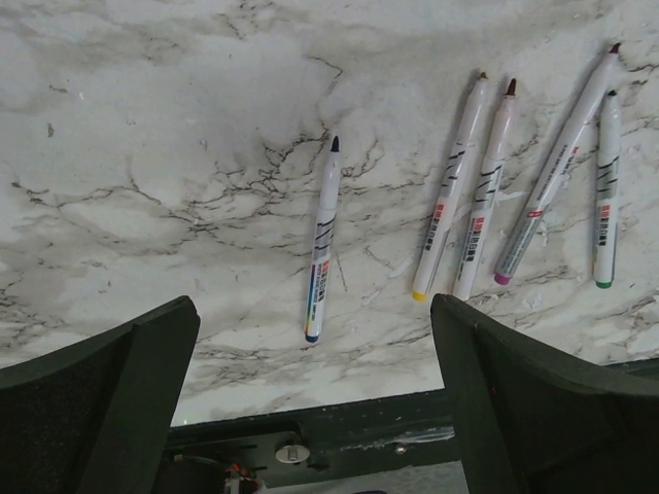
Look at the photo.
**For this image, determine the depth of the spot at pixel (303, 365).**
It's about 28.8 centimeters away.

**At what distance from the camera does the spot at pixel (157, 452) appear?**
Close to 11.5 centimeters.

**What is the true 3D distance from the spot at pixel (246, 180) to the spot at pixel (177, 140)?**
Close to 3.5 centimeters.

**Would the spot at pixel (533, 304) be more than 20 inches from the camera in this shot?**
nope

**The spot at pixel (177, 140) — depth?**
About 18.0 centimeters.

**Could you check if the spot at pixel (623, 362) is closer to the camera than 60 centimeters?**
yep

